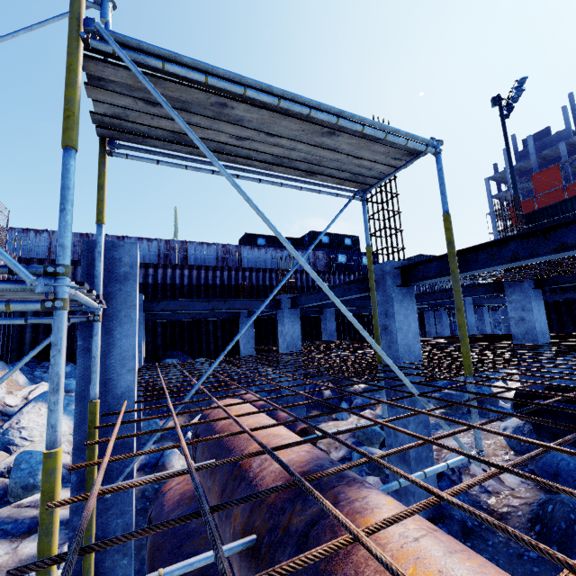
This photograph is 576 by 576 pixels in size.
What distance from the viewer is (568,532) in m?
4.08

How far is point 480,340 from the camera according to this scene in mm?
9844

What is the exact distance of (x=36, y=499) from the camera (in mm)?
5395

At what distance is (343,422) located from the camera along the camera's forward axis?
10211 mm

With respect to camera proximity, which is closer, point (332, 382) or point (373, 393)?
point (373, 393)

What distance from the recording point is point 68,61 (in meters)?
2.07

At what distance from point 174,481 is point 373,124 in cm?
595

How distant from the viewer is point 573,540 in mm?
3998

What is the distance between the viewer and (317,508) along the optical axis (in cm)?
198

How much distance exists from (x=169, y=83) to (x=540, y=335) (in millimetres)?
9815

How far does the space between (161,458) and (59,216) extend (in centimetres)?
747

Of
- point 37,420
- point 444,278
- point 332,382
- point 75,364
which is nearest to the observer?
point 444,278

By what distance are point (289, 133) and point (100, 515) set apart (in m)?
4.91

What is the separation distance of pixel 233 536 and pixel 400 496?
14.1 ft

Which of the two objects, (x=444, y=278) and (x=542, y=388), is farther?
(x=542, y=388)

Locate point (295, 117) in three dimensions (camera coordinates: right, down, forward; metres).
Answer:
(0.09, -1.95, 3.30)

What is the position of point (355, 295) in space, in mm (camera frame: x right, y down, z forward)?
(1611, 184, 6918)

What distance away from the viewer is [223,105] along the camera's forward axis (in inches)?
120

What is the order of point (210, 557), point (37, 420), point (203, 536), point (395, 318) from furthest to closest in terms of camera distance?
1. point (37, 420)
2. point (395, 318)
3. point (203, 536)
4. point (210, 557)

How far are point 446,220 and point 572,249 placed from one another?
1365mm

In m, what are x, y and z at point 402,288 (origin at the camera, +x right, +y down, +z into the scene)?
(2.29, 0.01, 5.74)

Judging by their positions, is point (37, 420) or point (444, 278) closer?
point (444, 278)

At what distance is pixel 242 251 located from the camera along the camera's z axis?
74.3 ft
